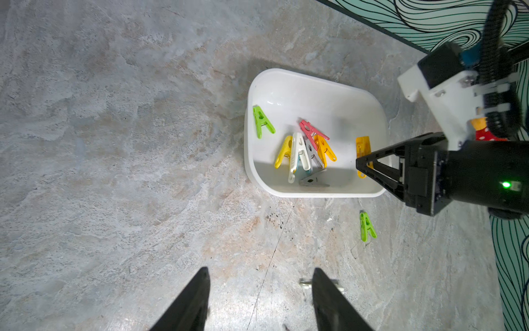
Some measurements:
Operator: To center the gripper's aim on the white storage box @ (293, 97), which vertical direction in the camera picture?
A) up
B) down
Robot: A) up
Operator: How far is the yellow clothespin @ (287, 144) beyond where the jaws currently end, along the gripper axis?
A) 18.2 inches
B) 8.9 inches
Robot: B) 8.9 inches
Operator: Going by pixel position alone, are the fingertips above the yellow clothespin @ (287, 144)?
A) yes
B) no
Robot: B) no
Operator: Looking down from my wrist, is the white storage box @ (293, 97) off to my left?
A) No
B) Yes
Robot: A) No
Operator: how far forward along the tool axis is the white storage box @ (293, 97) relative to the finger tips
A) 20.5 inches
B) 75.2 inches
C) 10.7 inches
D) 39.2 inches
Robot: C) 10.7 inches
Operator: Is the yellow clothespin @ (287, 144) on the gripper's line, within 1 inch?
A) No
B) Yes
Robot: A) No
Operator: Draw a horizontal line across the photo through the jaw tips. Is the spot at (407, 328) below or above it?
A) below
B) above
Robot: A) below
